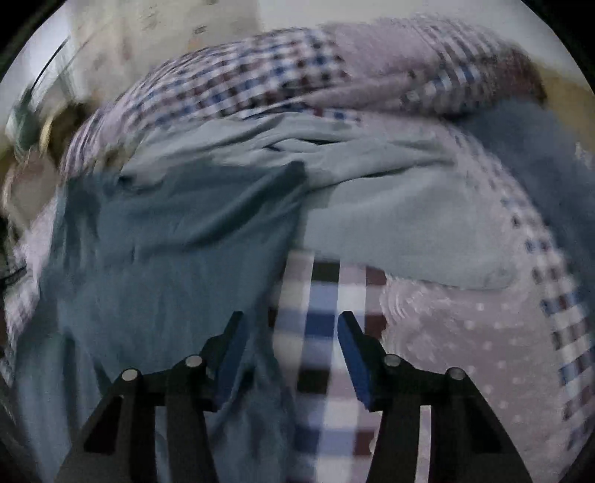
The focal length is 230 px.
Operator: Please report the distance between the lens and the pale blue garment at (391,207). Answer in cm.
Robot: ~21.9 cm.
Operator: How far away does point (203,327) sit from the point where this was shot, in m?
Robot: ~0.173 m.
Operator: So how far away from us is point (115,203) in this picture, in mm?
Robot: ~290 mm.
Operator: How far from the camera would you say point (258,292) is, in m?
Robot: ~0.184 m.
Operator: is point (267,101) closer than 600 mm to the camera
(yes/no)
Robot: Yes.
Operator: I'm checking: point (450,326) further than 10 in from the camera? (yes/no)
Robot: No.
